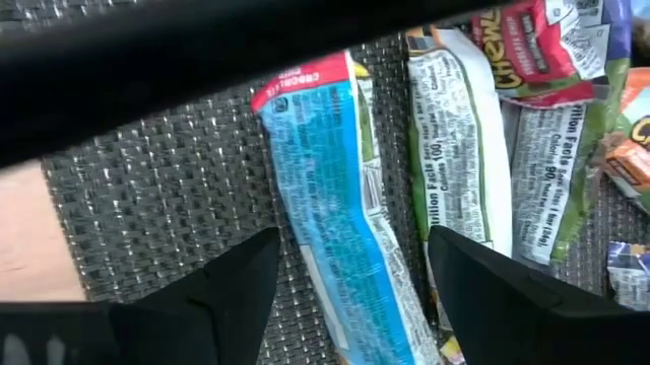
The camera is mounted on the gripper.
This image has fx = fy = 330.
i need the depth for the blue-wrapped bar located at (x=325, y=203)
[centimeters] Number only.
10.6
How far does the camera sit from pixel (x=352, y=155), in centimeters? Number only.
10.3
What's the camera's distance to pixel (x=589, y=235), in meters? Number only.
0.167
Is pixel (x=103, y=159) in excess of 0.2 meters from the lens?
Nope
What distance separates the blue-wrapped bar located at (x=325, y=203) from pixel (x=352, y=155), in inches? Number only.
0.7
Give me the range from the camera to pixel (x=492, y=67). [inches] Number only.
4.6
